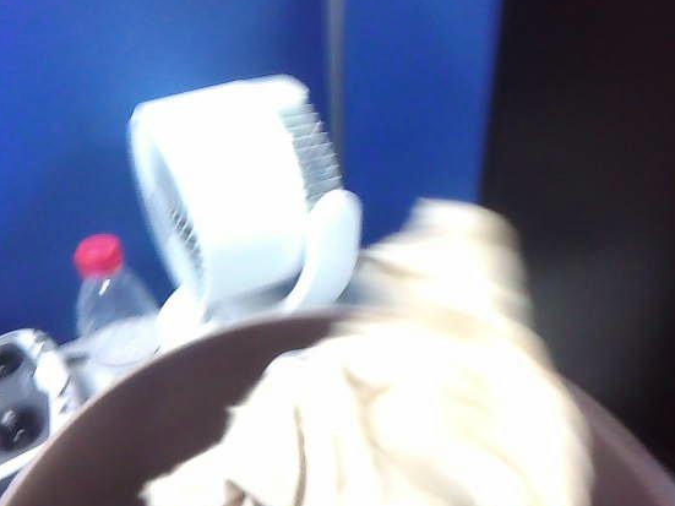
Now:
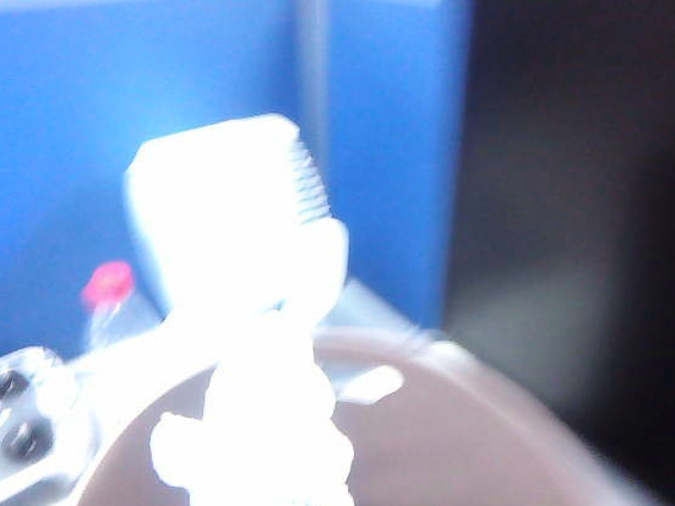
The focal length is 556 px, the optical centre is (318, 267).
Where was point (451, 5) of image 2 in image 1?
out of view
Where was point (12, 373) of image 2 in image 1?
[1, 355]
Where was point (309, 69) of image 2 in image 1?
[322, 29]
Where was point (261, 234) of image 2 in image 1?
[266, 206]
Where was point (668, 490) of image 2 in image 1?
out of view
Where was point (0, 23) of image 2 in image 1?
out of view
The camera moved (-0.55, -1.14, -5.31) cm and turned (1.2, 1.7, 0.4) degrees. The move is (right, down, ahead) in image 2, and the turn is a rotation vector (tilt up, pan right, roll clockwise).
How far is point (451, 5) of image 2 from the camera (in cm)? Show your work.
Match in image 1: out of view, so can't triangulate
Depth by eye ≈ 49.9 cm
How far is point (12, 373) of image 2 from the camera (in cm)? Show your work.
Match in image 1: (1, 355)
Lens distortion: small
Corrected for the turn = (1, 355) rotated by (-1.2, -1.7, -0.4) degrees = (-22, 371)
Shift in x = -22 − 12 = -34 px
Pixels from centre = -22 − 318 = -340 px
Depth = (focal length × move right − pixels from centre × move ahead) ÷ shift = (556 × (-0.55) − (-340) × (-5.31)) ÷ (-34) = (-305.8 − 1805.4) ÷ (-34) = -2111.2 ÷ (-34) = 62.1 cm
